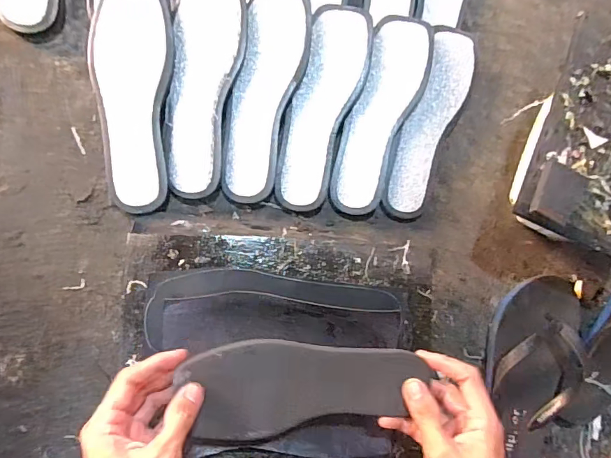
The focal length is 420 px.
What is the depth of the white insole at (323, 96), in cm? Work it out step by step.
Edges: (350, 8), (294, 210)
Real size ~ 24.3 cm
Apparent size = sqrt((350 - 294)**2 + (210 - 8)**2) = 210 px
Depth = focal length * real size / apparent size = 420 * 24.3 / 210 = 48.6 cm
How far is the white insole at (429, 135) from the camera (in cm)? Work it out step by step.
Edges: (462, 31), (396, 217)
Real size ~ 24.0 cm
Apparent size = sqrt((462 - 396)**2 + (217 - 31)**2) = 197 px
Depth = focal length * real size / apparent size = 420 * 24.0 / 197 = 51.2 cm
